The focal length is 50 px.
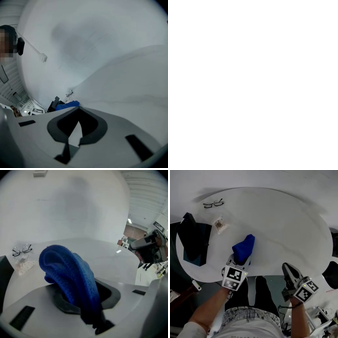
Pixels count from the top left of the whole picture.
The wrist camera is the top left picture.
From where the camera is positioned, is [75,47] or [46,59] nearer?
[75,47]

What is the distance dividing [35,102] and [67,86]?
369.0 cm

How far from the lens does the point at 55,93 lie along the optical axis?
875mm

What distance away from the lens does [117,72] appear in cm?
23.7

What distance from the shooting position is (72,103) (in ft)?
0.90

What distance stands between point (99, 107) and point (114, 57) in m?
0.41

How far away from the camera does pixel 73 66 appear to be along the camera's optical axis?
1.573ft

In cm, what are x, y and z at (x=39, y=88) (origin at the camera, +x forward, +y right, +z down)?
(95.7, -109.2, 13.5)

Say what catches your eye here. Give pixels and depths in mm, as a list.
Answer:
- cloth [67,105]: 263 mm

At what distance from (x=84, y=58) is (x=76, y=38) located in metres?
0.19

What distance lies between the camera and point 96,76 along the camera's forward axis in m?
0.40

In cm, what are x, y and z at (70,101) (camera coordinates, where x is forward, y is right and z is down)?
(41.2, -12.0, 15.6)

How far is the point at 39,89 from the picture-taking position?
980mm

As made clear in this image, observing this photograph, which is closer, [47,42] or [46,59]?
[47,42]

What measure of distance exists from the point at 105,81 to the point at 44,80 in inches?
36.51

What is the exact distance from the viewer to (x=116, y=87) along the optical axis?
192 millimetres

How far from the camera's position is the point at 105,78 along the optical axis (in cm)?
29.5

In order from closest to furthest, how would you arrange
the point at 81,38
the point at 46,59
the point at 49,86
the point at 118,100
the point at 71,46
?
the point at 118,100
the point at 81,38
the point at 71,46
the point at 46,59
the point at 49,86
